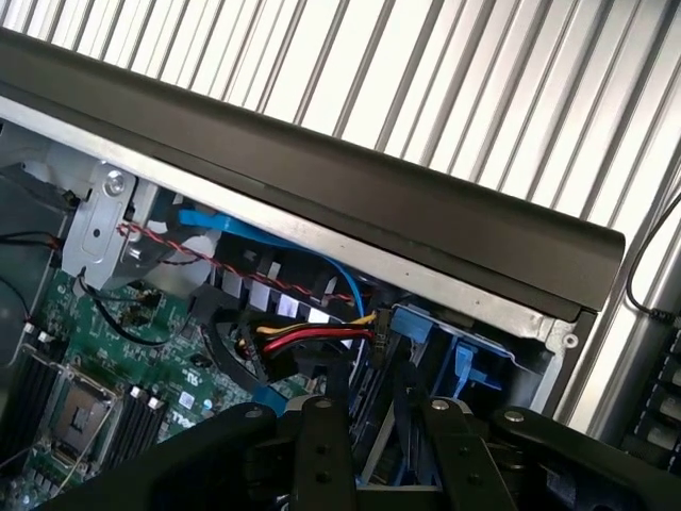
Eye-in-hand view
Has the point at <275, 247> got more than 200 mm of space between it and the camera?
Yes.

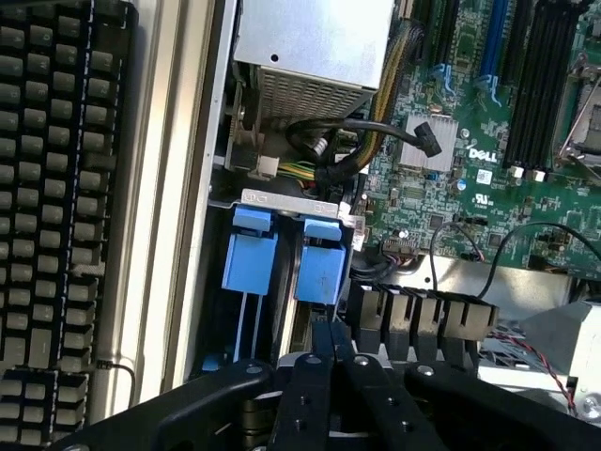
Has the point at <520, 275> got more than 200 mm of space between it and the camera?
Yes.

